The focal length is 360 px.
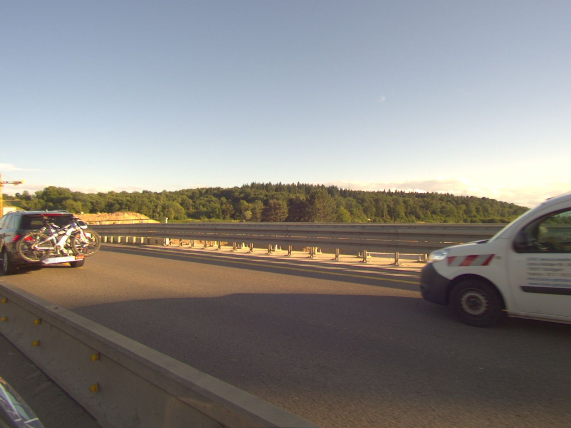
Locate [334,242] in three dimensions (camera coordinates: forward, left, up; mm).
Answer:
(11042, -1518, -850)

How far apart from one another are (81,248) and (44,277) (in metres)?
1.03

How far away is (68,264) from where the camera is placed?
7865 millimetres

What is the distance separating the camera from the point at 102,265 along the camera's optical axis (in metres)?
8.38

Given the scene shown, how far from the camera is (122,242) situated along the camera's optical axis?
29.2 feet

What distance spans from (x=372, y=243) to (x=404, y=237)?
0.99 m

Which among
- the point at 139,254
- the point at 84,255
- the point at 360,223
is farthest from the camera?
the point at 139,254

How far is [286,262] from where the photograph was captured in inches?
457

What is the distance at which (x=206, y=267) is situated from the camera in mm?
10750

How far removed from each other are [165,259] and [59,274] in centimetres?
367

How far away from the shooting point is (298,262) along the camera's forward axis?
1129 centimetres

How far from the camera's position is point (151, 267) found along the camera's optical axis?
1090cm

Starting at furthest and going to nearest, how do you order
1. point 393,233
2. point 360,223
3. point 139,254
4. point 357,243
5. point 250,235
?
point 139,254 > point 250,235 > point 360,223 > point 357,243 > point 393,233

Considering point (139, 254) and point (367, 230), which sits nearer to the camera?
point (367, 230)

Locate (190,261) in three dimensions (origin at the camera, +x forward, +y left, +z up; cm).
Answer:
(1240, 331, -160)

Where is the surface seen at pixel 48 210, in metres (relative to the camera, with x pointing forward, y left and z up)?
(8.70, 5.80, 0.08)

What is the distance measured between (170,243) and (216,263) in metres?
7.29

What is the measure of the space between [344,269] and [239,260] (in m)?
4.06

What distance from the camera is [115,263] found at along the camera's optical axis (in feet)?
28.2

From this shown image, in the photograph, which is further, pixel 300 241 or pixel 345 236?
pixel 300 241

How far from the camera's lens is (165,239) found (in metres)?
17.6

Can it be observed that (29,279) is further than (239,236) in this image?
No

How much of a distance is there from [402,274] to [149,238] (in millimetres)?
13838
